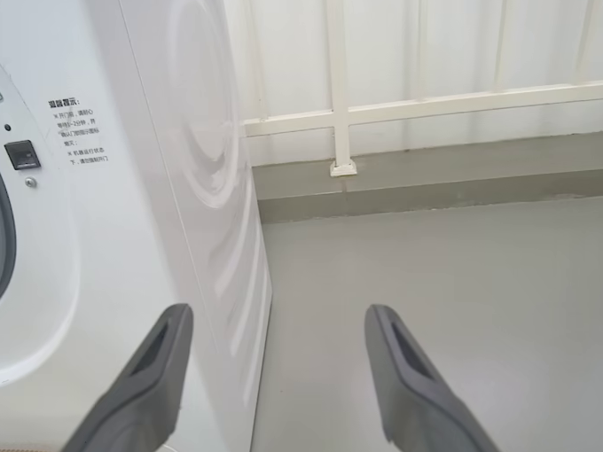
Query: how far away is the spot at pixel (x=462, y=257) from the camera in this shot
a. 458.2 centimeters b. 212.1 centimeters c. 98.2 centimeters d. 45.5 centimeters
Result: c. 98.2 centimeters
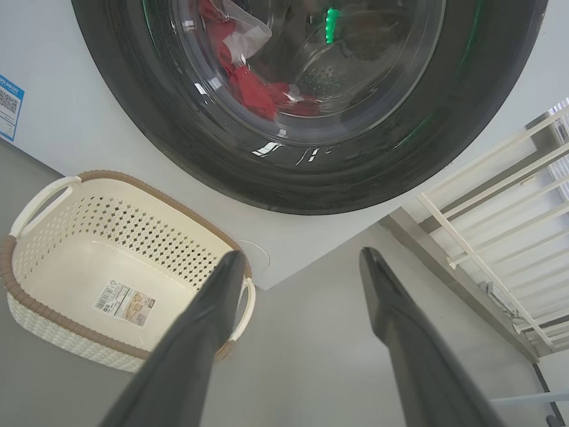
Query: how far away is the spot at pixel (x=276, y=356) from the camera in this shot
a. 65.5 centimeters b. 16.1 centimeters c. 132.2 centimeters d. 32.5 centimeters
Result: a. 65.5 centimeters
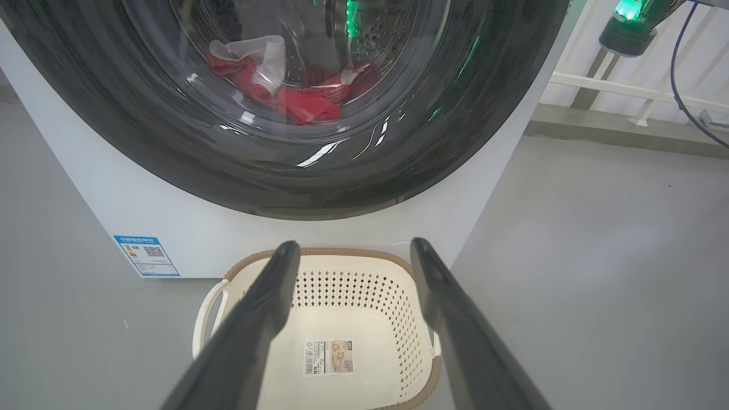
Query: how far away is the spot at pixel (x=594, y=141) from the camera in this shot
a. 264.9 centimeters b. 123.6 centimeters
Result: b. 123.6 centimeters
